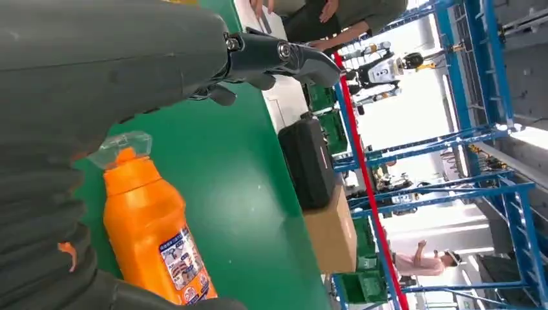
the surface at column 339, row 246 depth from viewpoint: 32.2 inches
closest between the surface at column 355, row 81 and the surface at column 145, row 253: the surface at column 145, row 253
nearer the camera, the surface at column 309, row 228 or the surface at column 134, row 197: the surface at column 134, row 197
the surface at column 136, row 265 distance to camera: 10.2 inches
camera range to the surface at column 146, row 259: 10.3 inches
